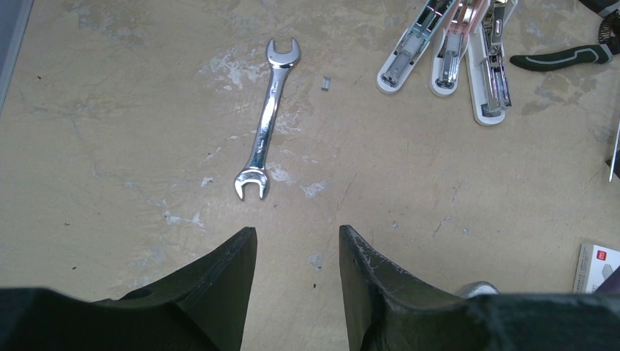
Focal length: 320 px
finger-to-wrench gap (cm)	17
